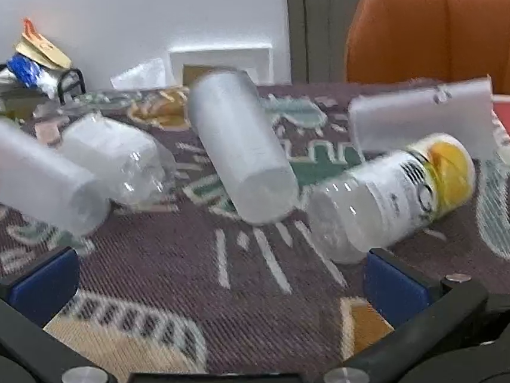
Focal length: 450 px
Prompt: For a two-finger grasp, how wide is the frosted cup located at x=229, y=119?
Response: 5.8 cm.

Prompt: What's the z-distance of the frosted cup located at x=229, y=119 from the camera?
Response: 39.6 cm.

